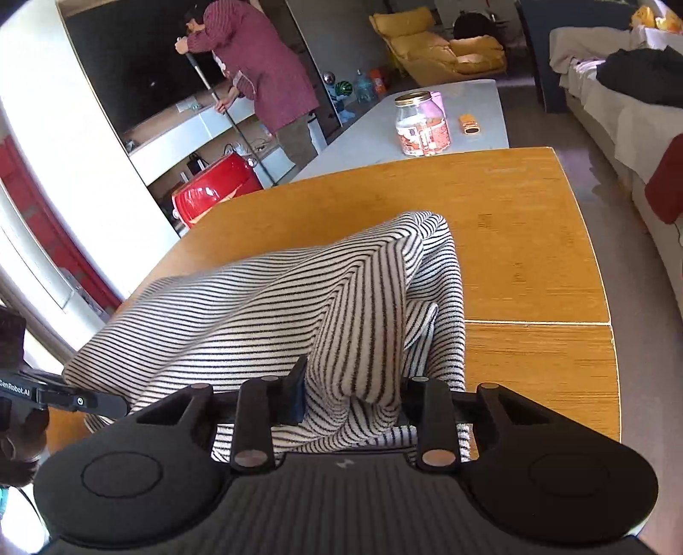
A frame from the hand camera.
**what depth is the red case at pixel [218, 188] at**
About 76.4 cm

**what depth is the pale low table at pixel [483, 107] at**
About 85.2 cm

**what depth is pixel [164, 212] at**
About 152.1 cm

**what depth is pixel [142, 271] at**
About 148.6 cm

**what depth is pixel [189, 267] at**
About 41.4 cm

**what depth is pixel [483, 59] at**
About 163.4 cm

